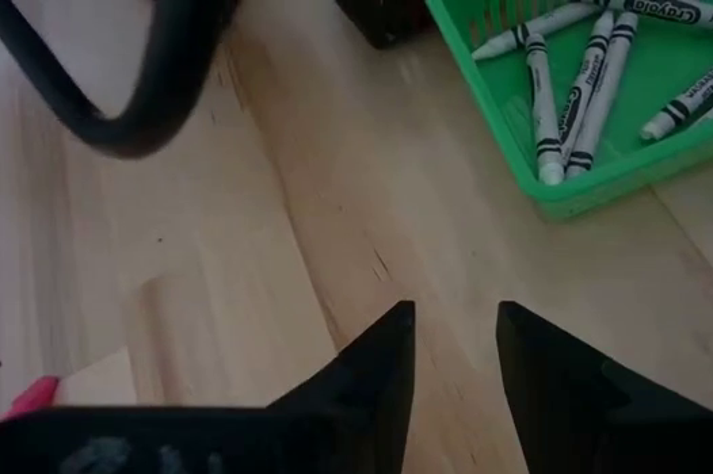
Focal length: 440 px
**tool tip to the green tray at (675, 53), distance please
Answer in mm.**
154

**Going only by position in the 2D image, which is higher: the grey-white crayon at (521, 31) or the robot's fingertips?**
The grey-white crayon at (521, 31).

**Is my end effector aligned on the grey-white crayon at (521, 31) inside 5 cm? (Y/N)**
N.

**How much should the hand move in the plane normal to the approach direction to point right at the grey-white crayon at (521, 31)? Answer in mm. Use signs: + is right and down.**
[33, -79]

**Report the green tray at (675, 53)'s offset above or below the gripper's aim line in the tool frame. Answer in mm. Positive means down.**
-69

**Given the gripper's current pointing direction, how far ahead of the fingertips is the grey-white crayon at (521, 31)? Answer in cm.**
11.5

